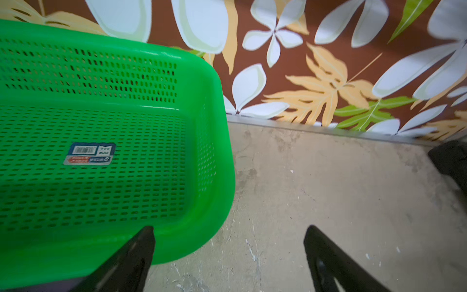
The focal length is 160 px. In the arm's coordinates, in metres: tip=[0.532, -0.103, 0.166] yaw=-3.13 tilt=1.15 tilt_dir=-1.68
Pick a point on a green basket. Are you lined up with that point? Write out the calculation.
Green basket: at (90, 88)
Where the gripper would land if lowered straight down: (202, 259)
Error right in the image ≈ -0.212 m
Error up in the image ≈ 0.212 m
Image right, in the arm's axes = (cos(yaw), sin(yaw)) = (cos(-3.13), sin(-3.13)) = (-1.000, -0.012)
Image up, in the arm's axes = (-sin(yaw), cos(yaw)) = (0.012, -1.000)
Move = error right * image right + error up * image up = -0.212 * (-1.000, -0.012) + 0.212 * (0.012, -1.000) = (0.215, -0.209) m
New position = tip + move = (0.532, -0.103) + (0.215, -0.209) = (0.747, -0.312) m
Length of the move = sqrt(0.215^2 + (-0.209)^2) = 0.300 m
Lined up (within 0.02 m)? 0.300 >= 0.02, so no
